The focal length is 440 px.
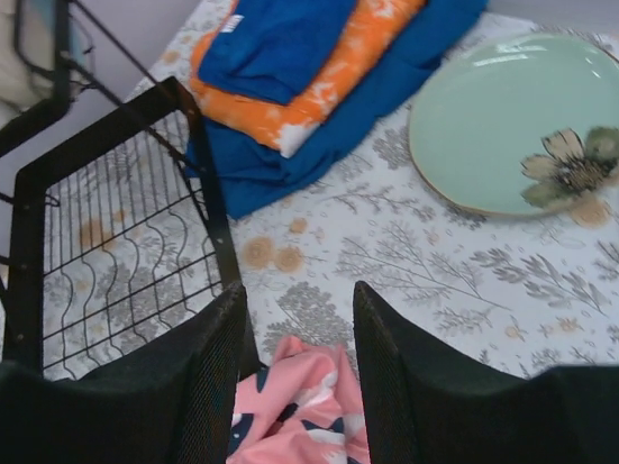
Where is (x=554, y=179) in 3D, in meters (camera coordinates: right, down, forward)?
(0.216, -0.047, 0.390)

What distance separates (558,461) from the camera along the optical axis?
0.035 m

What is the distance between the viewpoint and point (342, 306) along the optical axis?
1.414 ft

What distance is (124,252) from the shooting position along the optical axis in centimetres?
57.1

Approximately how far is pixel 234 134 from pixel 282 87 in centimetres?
9.2

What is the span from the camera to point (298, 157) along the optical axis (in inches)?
18.57

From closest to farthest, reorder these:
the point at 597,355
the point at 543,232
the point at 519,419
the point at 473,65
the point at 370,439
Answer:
the point at 519,419 < the point at 370,439 < the point at 597,355 < the point at 543,232 < the point at 473,65

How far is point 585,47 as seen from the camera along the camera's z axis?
0.412 metres

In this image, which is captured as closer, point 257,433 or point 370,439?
point 370,439

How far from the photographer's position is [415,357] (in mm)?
83

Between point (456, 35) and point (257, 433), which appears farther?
point (456, 35)

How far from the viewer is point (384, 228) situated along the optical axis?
0.445 m

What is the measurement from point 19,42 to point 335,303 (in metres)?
0.333

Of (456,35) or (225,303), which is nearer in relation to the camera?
(225,303)

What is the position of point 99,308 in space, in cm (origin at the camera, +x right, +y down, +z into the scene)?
(-26.6, 9.7, 55.1)

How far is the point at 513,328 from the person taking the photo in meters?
0.367

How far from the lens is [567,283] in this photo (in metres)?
0.364

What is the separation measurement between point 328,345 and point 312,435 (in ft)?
0.352

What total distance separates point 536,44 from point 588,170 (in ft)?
0.474

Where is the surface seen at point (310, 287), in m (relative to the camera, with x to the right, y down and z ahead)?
(0.001, 0.056, 0.451)

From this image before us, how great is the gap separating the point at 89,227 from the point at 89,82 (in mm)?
295

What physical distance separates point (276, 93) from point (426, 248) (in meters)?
0.225

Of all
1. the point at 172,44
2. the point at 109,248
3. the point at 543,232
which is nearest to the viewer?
the point at 543,232
